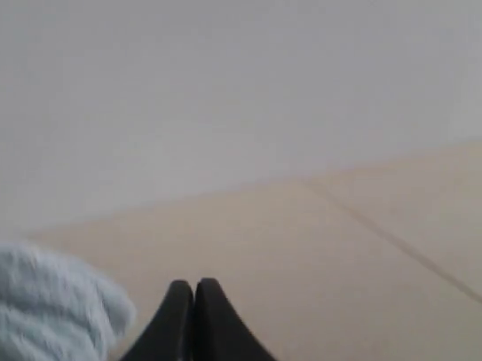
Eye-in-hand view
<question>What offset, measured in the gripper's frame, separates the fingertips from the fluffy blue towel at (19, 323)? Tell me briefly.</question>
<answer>Should be 8.8 centimetres left, 6.7 centimetres down and 8.5 centimetres forward.</answer>
